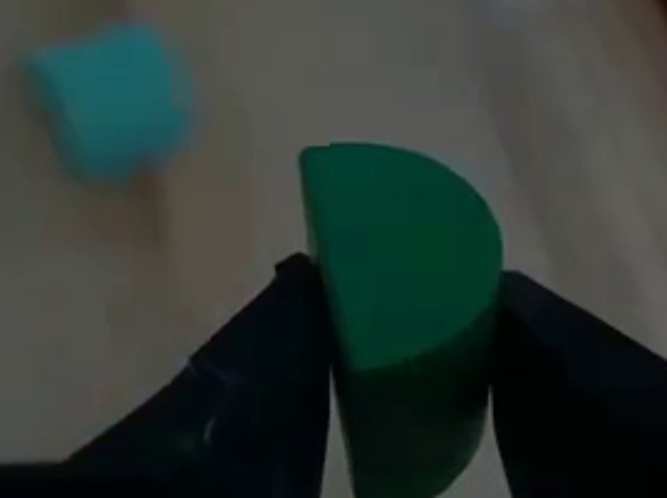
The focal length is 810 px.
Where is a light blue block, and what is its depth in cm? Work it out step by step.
Location: (112, 90)
Edges: (50, 127), (183, 71)
Size in pixels = sqrt((183 - 50)^2 + (127 - 71)^2) = 144 px
Physical size: about 3.4 cm
Distance from the camera = focal length * physical size / size in pixels = 810 * 3.4 / 144 = 19.1 cm
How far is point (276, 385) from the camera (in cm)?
7.2
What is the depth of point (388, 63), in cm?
25.3
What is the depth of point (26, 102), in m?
0.20
